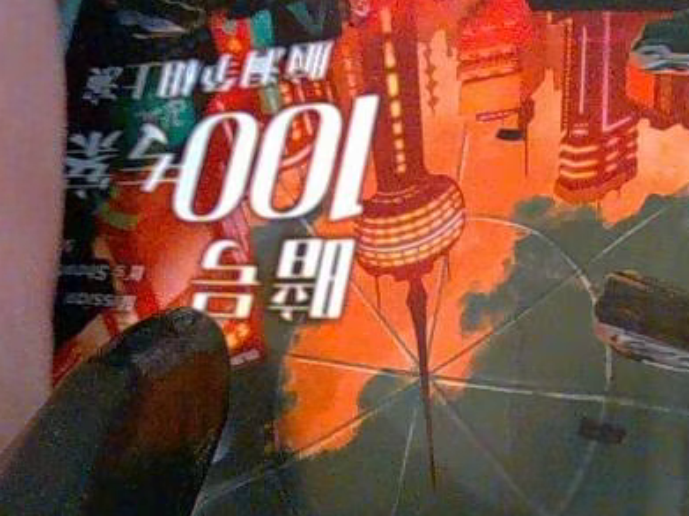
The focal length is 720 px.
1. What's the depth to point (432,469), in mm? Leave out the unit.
93
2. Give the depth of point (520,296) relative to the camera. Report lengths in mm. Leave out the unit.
95
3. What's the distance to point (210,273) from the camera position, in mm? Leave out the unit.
119
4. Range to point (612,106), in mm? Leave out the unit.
97
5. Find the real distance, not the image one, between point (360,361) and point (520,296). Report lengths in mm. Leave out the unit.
25
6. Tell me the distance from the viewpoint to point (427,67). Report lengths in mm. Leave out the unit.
113
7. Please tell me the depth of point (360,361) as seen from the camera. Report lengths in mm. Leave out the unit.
103
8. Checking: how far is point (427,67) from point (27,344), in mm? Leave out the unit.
77
